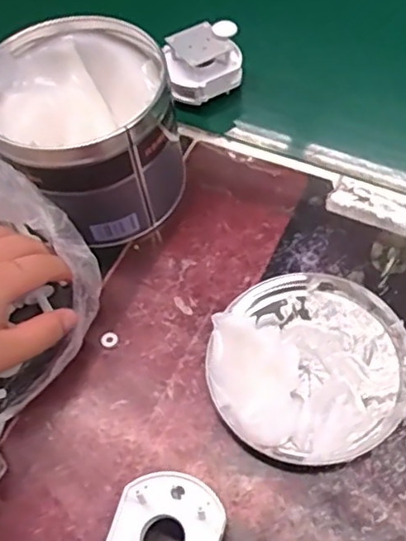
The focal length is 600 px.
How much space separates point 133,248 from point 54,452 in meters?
0.16

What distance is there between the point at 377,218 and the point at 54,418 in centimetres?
27.0

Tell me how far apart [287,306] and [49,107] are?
0.713 feet

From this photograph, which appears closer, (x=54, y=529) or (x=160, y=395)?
(x=54, y=529)

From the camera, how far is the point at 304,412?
0.36m

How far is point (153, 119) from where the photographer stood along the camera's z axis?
39.4 cm

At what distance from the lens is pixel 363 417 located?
0.36m

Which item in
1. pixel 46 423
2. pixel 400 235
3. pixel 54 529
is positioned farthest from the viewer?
pixel 400 235

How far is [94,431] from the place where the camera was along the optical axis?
37.9 centimetres

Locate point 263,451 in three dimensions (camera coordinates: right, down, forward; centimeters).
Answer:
(3.6, 10.7, 35.3)

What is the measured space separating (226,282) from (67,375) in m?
0.13

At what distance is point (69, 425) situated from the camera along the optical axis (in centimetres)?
38.2

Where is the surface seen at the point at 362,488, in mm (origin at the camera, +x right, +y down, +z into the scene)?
(94, 128, 345)

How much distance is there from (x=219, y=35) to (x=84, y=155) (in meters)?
0.20

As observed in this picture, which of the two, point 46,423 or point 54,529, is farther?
point 46,423

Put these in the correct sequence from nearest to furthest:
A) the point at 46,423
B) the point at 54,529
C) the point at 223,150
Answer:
the point at 54,529
the point at 46,423
the point at 223,150

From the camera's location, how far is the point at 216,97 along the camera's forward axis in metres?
0.53

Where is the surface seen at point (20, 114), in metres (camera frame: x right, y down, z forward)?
(-0.126, -0.108, 0.433)

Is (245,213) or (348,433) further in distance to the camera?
(245,213)

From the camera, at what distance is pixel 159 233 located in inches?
18.25

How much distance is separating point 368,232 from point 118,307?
0.19 m

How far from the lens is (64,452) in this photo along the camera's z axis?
0.37 m

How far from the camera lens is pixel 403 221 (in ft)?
1.46
